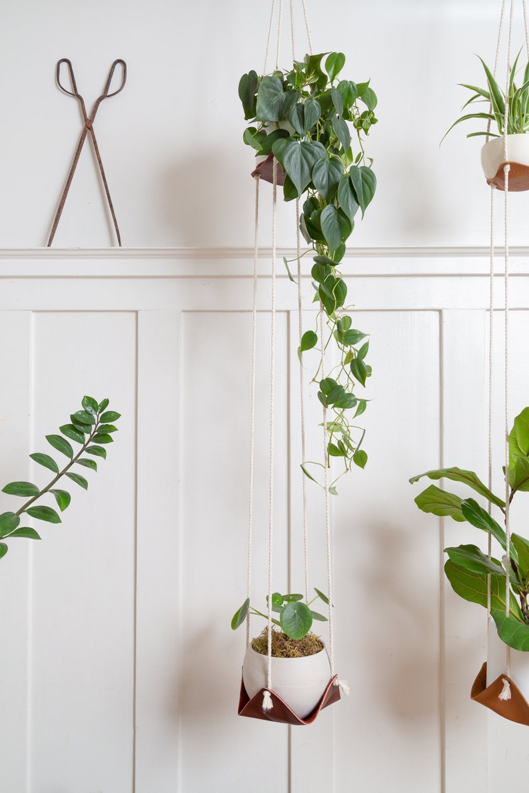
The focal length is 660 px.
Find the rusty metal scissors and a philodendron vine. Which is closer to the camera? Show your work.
Rusty metal scissors: at (84, 134), depth ≈ 109.8 cm
Philodendron vine: at (328, 204), depth ≈ 89.0 cm
Comparison: 89.0 < 109.8
Answer: philodendron vine
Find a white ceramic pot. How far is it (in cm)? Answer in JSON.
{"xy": [290, 678], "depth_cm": 86.8}
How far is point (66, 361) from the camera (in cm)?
109.1
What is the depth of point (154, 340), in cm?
108.2
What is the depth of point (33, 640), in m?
1.068
